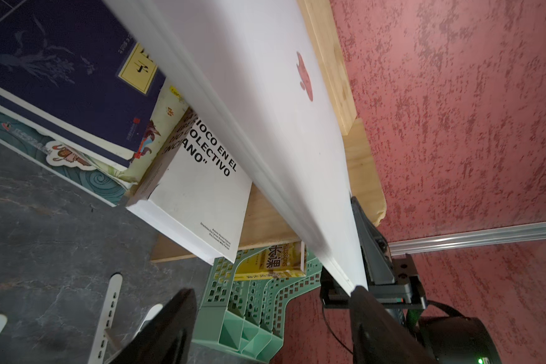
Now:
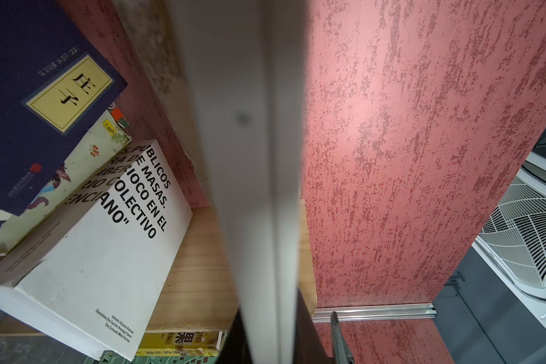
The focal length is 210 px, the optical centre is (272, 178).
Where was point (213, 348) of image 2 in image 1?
[298, 269]
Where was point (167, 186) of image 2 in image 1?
hidden
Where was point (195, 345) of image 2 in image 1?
[283, 268]
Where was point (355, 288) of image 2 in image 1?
[443, 214]
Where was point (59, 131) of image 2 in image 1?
[142, 93]
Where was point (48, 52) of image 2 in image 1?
[119, 34]
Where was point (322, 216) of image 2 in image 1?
[388, 137]
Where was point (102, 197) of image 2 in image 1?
[183, 142]
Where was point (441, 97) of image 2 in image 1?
out of view
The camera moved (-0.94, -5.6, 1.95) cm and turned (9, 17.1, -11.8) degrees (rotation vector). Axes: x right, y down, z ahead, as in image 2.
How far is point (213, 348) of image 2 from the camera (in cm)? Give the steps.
Match in image 1: (298, 269)
Lens distortion: small, but non-square pixels can throw off triangulation
Depth by eye ≈ 42.9 cm
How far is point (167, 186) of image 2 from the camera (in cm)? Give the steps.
Match in image 1: hidden, so can't triangulate
Depth by eye ≈ 34.0 cm
